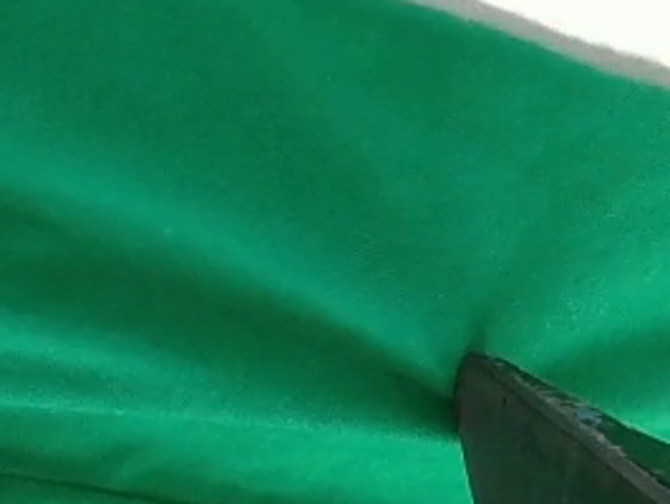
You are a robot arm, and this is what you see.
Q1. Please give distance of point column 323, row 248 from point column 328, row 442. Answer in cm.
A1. 3.6 cm.

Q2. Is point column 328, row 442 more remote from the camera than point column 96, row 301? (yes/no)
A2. Yes.

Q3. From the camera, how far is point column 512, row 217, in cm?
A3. 14.1 cm.

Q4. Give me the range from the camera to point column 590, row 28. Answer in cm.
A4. 12.9 cm.

